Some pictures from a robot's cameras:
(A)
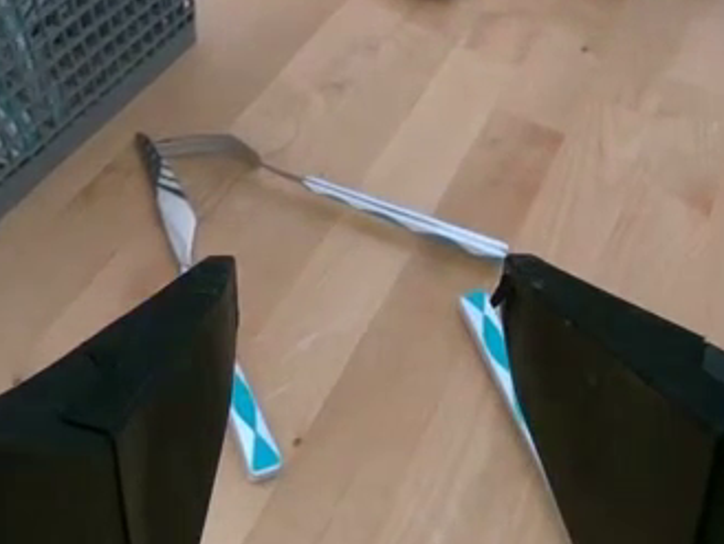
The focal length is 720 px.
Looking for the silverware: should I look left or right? left
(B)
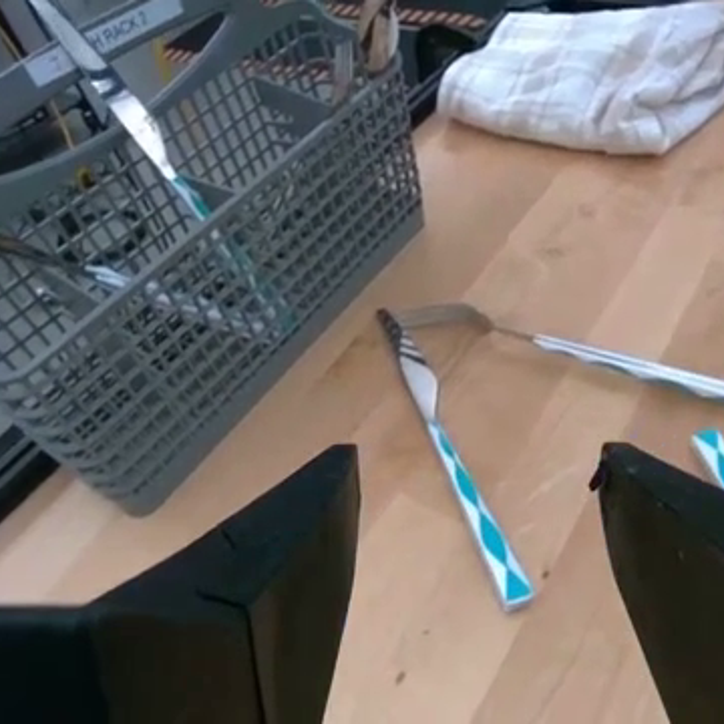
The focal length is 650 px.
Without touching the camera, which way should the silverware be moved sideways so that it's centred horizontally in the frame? left
